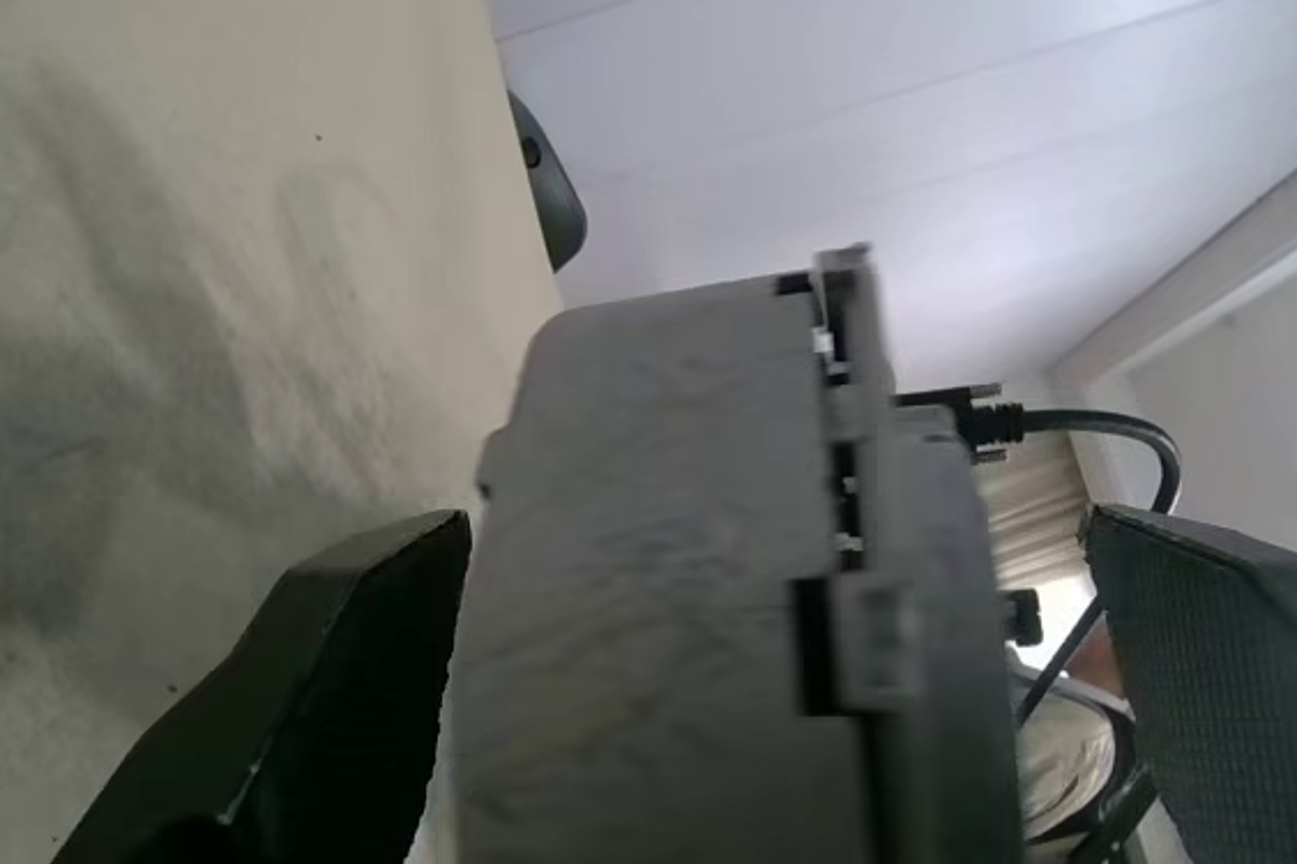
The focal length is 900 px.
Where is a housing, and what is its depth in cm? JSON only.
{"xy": [694, 664], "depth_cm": 7.2}
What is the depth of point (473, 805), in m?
0.069
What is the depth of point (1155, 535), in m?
0.086
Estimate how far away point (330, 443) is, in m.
0.253
